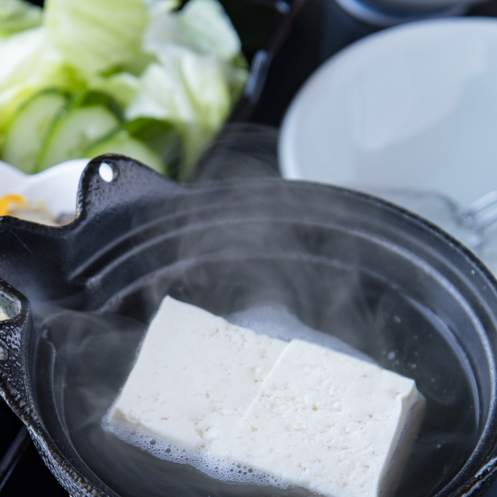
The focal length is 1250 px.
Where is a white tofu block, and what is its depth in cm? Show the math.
Position in the image: (326, 427)
Opposite edges: (209, 434), (415, 429)
Span in the image = sqrt((415 - 209)^2 + (434 - 429)^2) = 206 px
True span ≈ 5.8 cm
Distance = focal length * true span / span in the image = 1250 * 5.8 / 206 = 35.2 cm
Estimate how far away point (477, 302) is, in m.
0.354
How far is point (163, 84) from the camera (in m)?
0.571
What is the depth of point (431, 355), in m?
0.372
